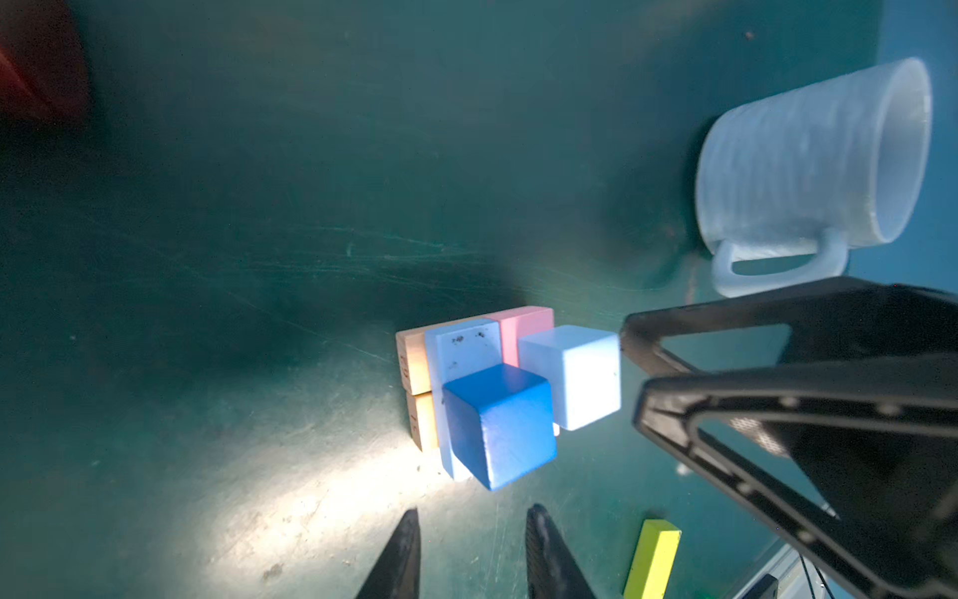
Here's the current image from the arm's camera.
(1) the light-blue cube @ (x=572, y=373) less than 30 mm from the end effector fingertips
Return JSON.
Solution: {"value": false}
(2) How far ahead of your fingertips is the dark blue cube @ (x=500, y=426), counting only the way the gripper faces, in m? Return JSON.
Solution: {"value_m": 0.026}
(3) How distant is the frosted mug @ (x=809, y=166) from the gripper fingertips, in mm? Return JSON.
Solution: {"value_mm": 244}
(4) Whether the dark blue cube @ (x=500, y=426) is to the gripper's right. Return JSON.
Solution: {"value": true}
